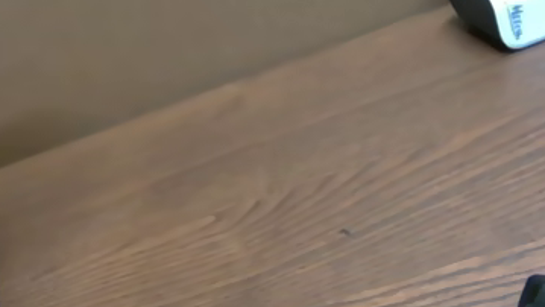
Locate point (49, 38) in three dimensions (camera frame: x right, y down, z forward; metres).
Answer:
(-0.278, -0.142, 0.592)

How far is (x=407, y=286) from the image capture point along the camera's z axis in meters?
0.292

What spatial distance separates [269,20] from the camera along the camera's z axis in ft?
1.950

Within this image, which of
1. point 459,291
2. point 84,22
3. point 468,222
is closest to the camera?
point 459,291

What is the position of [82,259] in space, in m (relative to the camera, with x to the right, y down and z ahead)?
(-0.164, 0.091, 0.422)

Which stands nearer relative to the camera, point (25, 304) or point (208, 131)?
point (25, 304)

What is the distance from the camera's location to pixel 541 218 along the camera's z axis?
0.984ft

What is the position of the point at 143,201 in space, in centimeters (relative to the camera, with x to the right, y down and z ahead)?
(-12.3, 4.5, 46.4)

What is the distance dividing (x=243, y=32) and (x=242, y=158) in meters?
0.205

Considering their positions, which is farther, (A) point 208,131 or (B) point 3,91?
(B) point 3,91

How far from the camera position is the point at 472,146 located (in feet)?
1.217

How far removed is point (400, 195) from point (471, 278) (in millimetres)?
86

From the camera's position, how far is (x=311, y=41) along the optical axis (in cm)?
61.1

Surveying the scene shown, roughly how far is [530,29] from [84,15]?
1.579 feet

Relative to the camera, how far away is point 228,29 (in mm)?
598

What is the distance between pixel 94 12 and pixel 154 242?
12.55 inches

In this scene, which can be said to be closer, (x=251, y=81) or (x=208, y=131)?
(x=208, y=131)

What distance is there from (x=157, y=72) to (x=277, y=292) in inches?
15.30

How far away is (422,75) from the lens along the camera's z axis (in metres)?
0.476

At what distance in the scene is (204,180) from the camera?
1.502ft

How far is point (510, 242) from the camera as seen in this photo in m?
0.293

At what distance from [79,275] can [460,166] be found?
310mm

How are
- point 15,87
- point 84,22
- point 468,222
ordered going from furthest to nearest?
point 15,87
point 84,22
point 468,222
